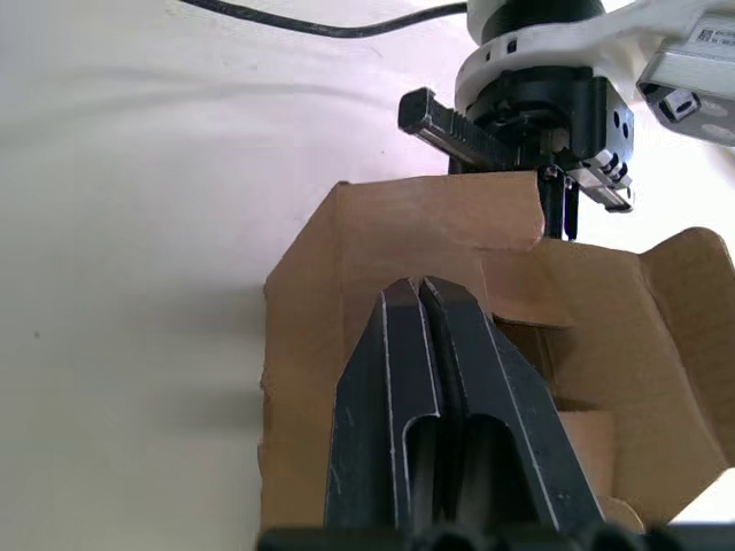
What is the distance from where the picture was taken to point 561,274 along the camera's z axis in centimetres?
12.8

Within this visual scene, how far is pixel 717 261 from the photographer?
11.0 cm

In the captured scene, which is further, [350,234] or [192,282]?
[192,282]

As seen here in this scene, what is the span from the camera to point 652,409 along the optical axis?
106 mm

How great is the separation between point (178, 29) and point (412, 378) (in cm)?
21.1

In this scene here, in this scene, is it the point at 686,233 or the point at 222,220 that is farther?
the point at 222,220

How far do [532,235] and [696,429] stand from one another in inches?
2.34

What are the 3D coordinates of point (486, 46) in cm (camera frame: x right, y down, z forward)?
(4.5, -8.5, 17.1)

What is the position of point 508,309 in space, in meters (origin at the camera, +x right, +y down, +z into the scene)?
(0.038, 0.011, 0.124)

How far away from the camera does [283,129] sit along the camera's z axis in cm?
20.9

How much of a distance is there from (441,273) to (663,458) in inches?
2.65

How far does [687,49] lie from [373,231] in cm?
10.8

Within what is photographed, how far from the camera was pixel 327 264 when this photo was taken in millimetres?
113

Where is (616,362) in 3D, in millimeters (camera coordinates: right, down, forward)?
(62, 23, 114)

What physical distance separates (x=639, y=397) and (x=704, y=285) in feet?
0.10

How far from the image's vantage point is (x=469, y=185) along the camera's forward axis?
12.8 centimetres

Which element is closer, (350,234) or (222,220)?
(350,234)

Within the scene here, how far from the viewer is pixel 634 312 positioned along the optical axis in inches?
4.58

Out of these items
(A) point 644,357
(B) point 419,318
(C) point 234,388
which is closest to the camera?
(B) point 419,318

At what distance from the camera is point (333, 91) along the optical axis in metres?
0.23

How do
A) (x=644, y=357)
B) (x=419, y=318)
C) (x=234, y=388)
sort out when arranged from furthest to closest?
(x=234, y=388) → (x=644, y=357) → (x=419, y=318)

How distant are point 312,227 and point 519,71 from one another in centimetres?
9.7

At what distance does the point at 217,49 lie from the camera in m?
0.21
